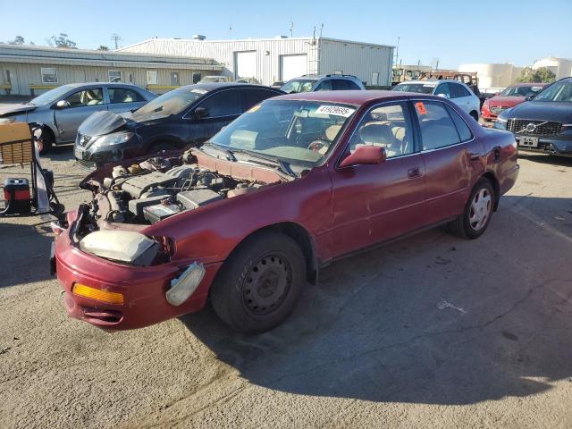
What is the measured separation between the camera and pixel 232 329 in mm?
3154

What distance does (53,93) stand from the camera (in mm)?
10539

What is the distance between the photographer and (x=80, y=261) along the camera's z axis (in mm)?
2701

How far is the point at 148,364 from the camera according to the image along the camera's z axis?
2947mm

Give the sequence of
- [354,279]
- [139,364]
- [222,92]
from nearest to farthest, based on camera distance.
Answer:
[139,364]
[354,279]
[222,92]

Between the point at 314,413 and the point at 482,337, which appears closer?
the point at 314,413

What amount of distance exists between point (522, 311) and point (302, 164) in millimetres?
2128

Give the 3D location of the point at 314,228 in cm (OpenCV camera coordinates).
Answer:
(21, 10, 340)

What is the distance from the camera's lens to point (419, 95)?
14.8ft

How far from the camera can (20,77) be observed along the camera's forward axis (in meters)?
27.5

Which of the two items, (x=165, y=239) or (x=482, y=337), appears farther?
(x=482, y=337)

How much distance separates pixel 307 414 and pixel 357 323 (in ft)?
3.40

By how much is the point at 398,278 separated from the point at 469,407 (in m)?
1.69

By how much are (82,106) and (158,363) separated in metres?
9.02

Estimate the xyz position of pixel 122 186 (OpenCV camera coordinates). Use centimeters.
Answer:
(-133, -23, 370)

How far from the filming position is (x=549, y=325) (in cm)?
346

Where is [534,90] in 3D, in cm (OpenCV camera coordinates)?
(886, -442, 1623)

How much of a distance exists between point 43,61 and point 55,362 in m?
29.7

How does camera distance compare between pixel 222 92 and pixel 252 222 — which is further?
pixel 222 92

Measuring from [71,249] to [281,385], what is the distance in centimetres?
156

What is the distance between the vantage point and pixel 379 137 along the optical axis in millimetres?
3990

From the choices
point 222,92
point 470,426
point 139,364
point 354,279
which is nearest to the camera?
point 470,426

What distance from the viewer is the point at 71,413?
98.9 inches
